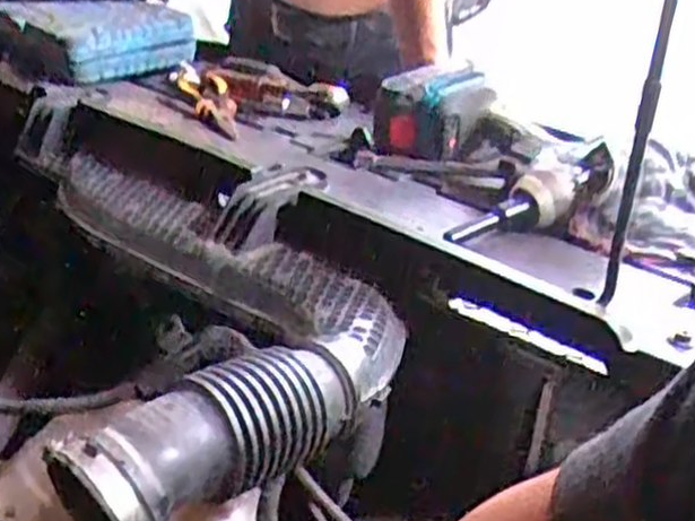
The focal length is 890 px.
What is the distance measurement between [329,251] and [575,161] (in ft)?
0.689

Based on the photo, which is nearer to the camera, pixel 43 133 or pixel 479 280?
pixel 479 280

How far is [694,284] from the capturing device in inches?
26.31

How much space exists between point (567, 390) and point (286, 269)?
238mm

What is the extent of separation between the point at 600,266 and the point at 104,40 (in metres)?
0.606

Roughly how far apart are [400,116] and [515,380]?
10.45 inches

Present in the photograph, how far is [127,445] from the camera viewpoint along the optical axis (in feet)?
1.419

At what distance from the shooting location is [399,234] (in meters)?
0.665

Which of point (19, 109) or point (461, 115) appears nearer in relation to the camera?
point (461, 115)

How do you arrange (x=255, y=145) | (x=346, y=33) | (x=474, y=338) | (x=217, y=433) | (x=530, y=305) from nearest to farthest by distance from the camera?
(x=217, y=433) → (x=530, y=305) → (x=474, y=338) → (x=255, y=145) → (x=346, y=33)

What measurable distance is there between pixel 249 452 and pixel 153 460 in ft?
0.179

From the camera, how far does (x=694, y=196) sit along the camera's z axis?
752 mm

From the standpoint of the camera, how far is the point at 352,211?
2.295 feet

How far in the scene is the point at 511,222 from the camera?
27.91 inches

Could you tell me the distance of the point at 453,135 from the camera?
0.816m

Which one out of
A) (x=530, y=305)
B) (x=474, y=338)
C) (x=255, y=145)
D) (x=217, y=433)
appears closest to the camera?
(x=217, y=433)

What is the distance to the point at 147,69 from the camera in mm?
1016

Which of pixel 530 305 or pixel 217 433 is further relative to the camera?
pixel 530 305

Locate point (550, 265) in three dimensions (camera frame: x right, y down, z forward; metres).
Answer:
(0.150, 0.003, 0.658)

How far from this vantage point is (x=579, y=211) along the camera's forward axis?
0.706m

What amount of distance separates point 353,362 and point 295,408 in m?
0.070

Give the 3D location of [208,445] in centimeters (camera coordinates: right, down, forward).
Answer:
(-7.1, 9.5, 44.8)

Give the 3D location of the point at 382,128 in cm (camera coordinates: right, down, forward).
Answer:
(3.2, -12.0, 81.0)
